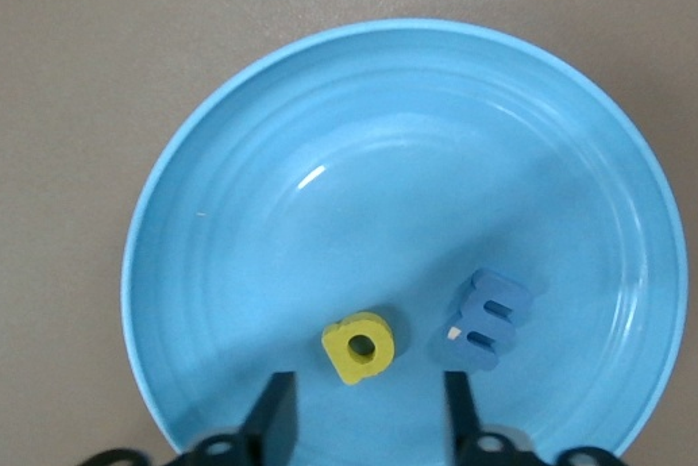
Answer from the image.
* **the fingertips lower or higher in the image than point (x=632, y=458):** higher
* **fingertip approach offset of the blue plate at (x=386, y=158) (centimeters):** 3.6
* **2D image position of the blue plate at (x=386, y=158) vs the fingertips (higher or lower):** higher
